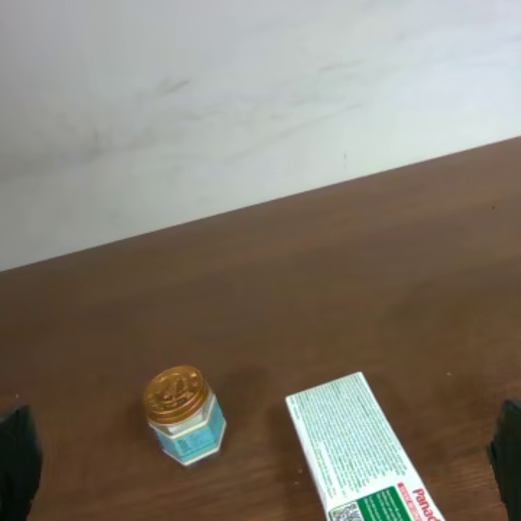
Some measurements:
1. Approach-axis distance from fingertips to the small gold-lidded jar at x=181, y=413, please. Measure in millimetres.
Approximately 138 mm.
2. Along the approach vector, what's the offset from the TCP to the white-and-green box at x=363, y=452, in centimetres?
Around 10.4 cm forward.
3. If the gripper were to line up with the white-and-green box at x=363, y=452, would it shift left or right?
I'd say right.
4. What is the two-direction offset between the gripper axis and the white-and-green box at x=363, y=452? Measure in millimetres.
To line the gripper up with the white-and-green box at x=363, y=452 in its own frame, it should move 49 mm right and 123 mm down.
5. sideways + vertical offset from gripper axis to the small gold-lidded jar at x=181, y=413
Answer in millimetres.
The gripper should go 52 mm left and 130 mm down.
